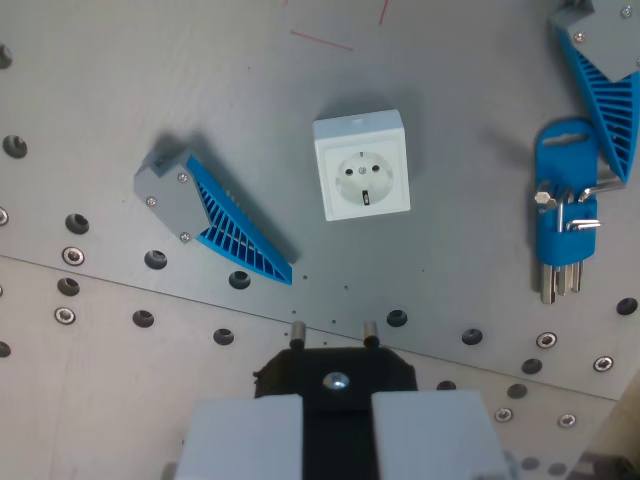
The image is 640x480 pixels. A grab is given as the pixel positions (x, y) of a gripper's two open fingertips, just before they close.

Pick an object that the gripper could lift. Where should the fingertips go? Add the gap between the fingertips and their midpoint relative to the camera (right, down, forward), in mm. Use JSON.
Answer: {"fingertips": [[164, 237], [254, 183]], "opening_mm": 84, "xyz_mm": [-80, -26, 467]}

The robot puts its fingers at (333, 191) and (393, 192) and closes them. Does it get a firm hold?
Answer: No

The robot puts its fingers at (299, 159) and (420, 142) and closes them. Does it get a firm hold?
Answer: Yes

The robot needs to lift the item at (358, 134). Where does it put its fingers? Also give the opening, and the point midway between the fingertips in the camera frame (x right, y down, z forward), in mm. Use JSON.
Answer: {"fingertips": [[304, 169], [417, 154]], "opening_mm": 82, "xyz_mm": [34, -60, 441]}

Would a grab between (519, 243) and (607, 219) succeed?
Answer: Yes

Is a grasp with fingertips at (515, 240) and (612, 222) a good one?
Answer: Yes

